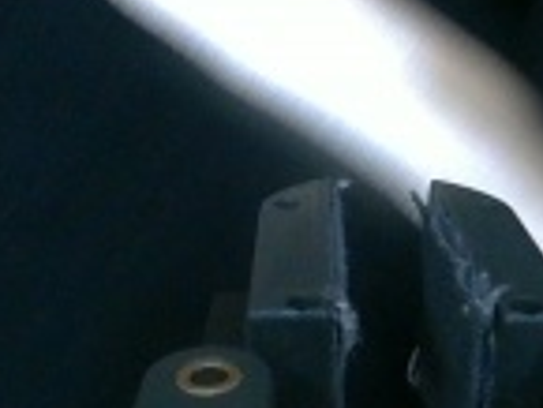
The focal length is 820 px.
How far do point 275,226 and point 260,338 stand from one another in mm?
18

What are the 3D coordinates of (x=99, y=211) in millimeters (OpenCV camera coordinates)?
(-28, 1, 135)

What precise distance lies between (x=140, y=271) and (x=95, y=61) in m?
0.05

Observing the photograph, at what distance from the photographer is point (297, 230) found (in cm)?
9.1

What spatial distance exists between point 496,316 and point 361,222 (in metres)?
0.05

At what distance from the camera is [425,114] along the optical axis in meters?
0.15

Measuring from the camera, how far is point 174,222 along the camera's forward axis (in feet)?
0.44

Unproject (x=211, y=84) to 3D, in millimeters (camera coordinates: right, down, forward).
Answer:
(-11, -23, 155)

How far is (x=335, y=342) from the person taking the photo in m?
0.08

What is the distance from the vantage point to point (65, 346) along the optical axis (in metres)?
0.12

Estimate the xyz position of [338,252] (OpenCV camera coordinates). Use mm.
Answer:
(7, 5, 87)

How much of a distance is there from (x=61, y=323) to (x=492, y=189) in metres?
0.08

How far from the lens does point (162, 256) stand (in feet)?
0.43

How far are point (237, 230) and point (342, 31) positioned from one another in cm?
5.3

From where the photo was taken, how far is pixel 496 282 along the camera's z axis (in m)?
0.08

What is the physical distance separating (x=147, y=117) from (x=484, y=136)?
2.48 inches

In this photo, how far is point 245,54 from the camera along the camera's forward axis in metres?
0.16

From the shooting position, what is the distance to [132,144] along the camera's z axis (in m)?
0.14
